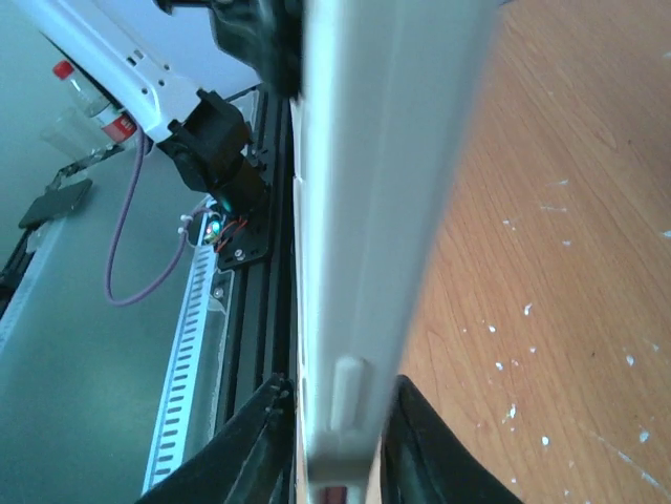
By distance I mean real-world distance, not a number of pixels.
Query: Distance between pixel <502, 324> and pixel <142, 444> please
Result: About 35.6 cm
Query: Which one is closer to the lens, pixel <142, 444> or pixel <502, 324>, in this image?
Result: Pixel <502, 324>
Query: What depth would a depth sensor at the camera report for pixel <43, 130>?
Result: About 80.1 cm
Query: Find the distance between pixel <594, 42> and the camera.
Result: About 45.8 cm
Query: Camera distance of pixel <516, 155>?
Result: About 41.3 cm
